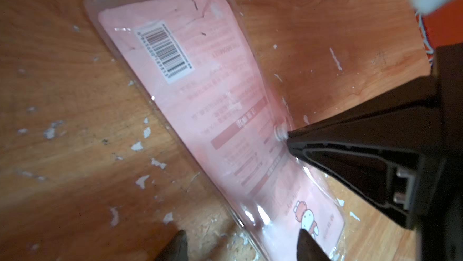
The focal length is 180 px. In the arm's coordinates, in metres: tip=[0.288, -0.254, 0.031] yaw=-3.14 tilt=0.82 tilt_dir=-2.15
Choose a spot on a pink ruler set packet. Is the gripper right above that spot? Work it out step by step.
Pink ruler set packet: at (175, 34)
Where the gripper would land: (224, 230)
Gap right in the image: about -0.037 m
Gap up in the image: about 0.111 m
Image right, in the arm's axes = (cos(yaw), sin(yaw)) = (cos(-3.14), sin(-3.14)) = (-1.000, -0.002)
Image up, in the arm's axes = (-sin(yaw), cos(yaw)) = (0.002, -1.000)
Move = gap right * image right + gap up * image up = -0.037 * (-1.000, -0.002) + 0.111 * (0.002, -1.000) = (0.037, -0.111) m
New position = tip + move = (0.288, -0.254) + (0.037, -0.111) = (0.325, -0.365) m
Length of the move = sqrt(0.037^2 + (-0.111)^2) = 0.117 m
Lined up (within 0.02 m)? 0.117 >= 0.02, so no
